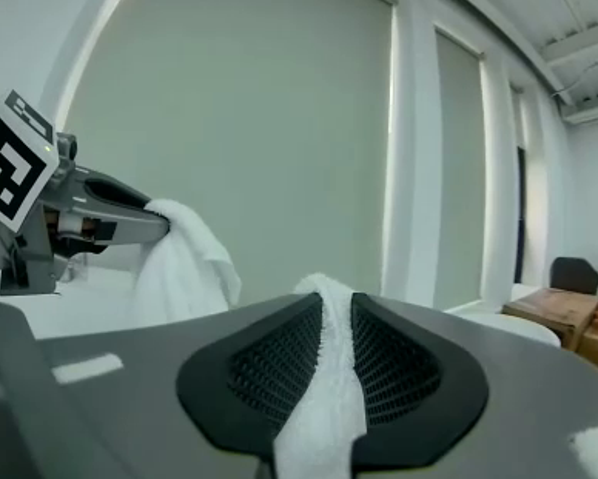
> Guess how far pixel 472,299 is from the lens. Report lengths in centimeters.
Around 146.0 cm.
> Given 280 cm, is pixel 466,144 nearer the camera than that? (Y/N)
Y.
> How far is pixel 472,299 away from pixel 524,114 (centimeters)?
Around 206.7 cm.
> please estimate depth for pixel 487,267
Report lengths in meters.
Around 1.437 m.
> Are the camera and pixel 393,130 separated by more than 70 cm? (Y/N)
Y.
